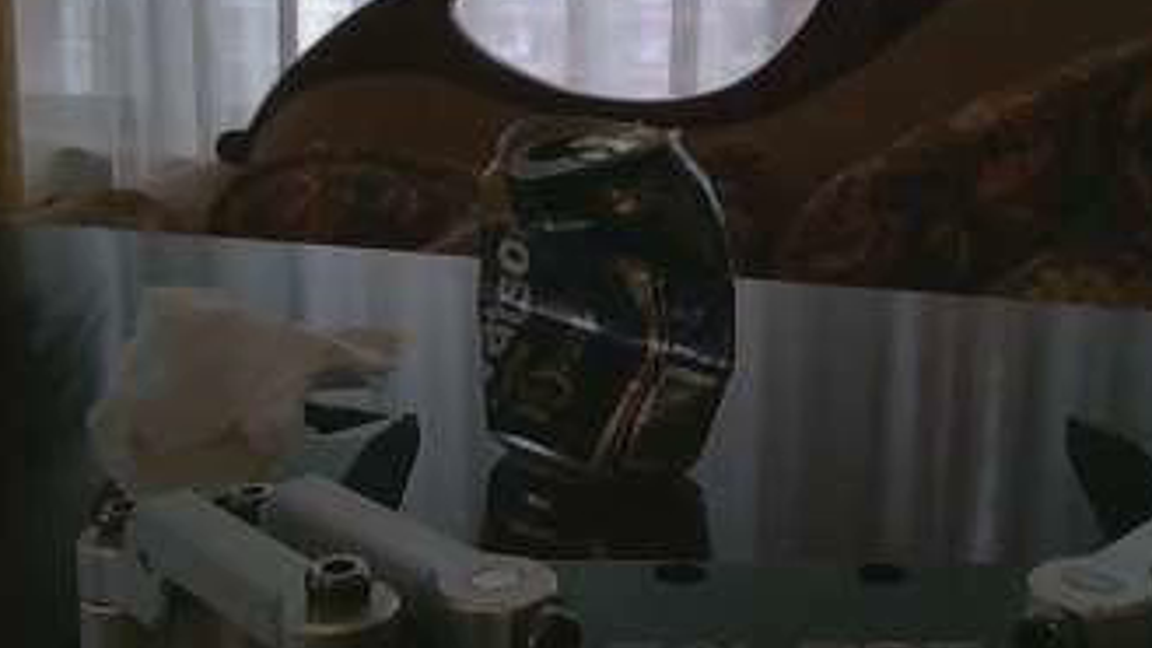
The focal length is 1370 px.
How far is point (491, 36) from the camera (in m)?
2.493
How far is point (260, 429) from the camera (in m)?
0.391
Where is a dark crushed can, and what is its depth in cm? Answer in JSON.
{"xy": [607, 292], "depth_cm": 37.7}
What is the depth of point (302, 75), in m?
1.954
